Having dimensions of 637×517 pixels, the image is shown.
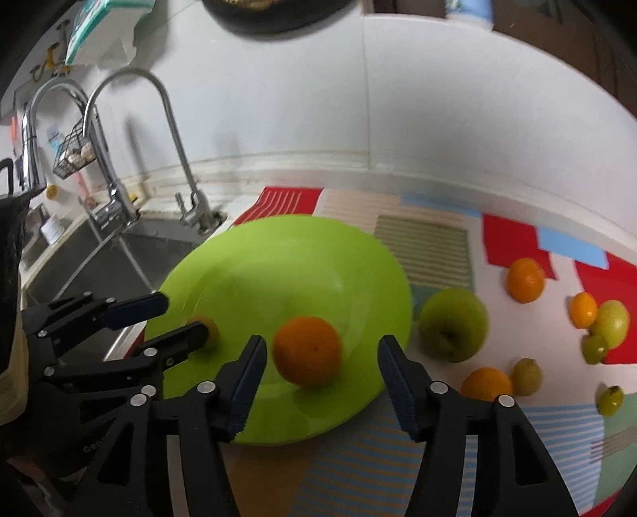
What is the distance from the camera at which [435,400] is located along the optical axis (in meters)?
0.069

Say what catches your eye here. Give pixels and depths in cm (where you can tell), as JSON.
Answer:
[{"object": "small brown fruit", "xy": [210, 330]}, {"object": "green apple", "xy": [454, 324], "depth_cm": 12.8}, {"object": "lime-green plate", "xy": [247, 271], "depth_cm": 22.6}, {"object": "orange", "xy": [307, 351], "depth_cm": 12.9}]

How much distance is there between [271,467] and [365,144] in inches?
13.05

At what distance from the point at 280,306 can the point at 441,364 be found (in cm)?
13.1

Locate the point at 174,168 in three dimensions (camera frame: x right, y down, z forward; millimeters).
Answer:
(-297, -212, 395)

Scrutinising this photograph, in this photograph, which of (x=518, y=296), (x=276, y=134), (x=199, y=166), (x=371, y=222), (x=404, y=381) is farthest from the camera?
(x=199, y=166)

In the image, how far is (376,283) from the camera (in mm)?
187

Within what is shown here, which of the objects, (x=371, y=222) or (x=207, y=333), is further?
(x=371, y=222)

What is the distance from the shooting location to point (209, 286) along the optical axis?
0.215m

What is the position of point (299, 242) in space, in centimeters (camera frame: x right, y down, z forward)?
(-2.2, -3.1, 24.1)

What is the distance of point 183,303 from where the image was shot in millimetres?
195

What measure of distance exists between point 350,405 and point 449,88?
30.9cm

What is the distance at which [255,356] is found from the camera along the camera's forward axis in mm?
98

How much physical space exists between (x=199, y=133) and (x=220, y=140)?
0.156 ft

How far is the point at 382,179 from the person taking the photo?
285 mm

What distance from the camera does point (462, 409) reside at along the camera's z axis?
2.40 inches

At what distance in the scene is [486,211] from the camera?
9.87 inches

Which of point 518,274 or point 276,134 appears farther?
point 276,134
